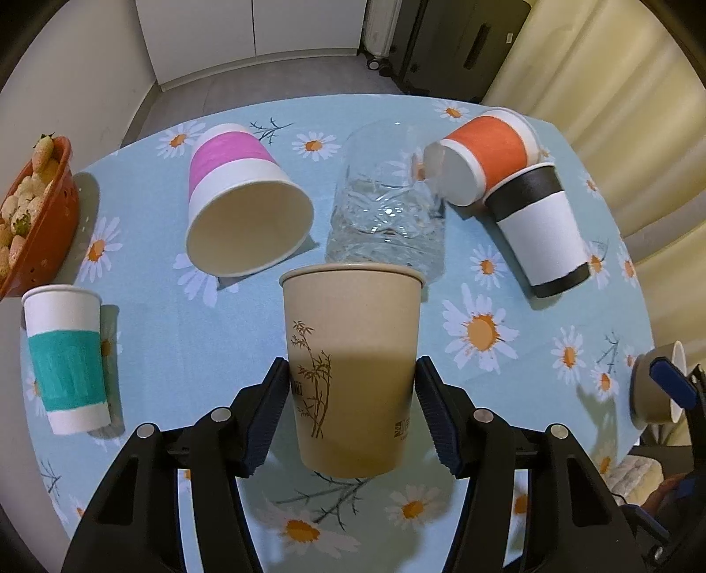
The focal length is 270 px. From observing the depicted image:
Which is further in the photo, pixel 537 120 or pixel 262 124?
pixel 537 120

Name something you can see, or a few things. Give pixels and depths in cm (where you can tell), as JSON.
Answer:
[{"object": "orange-banded cup", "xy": [485, 154], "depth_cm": 16.2}, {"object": "orange bowl", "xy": [48, 220]}, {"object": "black-and-white cup", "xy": [542, 229], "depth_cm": 15.6}, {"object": "tan cup", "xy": [353, 375], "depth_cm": 9.7}, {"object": "teal-banded cup", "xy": [66, 361]}, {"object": "cut-glass tumbler", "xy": [388, 206]}]

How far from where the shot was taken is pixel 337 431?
0.320 ft

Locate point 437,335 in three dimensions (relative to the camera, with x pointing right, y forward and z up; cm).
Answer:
(5.6, 17.7, -2.7)

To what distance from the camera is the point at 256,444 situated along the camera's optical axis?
73 mm

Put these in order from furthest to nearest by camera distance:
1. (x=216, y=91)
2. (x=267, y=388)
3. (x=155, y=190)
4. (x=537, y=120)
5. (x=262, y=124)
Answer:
(x=216, y=91) > (x=537, y=120) > (x=262, y=124) > (x=155, y=190) > (x=267, y=388)

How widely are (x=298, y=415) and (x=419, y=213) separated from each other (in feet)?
0.367

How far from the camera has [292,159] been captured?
0.206 m

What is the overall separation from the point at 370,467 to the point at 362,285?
0.249ft

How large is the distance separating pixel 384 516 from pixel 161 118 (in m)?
1.372

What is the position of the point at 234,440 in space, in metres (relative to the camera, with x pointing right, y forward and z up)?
(-0.036, 0.068, -0.044)

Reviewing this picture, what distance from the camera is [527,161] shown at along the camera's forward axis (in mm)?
170

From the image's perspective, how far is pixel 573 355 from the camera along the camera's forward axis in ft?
0.608

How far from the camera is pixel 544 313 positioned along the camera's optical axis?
0.635 feet

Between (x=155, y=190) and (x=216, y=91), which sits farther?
(x=216, y=91)

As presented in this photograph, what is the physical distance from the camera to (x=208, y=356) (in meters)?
0.153

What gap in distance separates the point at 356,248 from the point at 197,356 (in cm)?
12.1

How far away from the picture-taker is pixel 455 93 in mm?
809
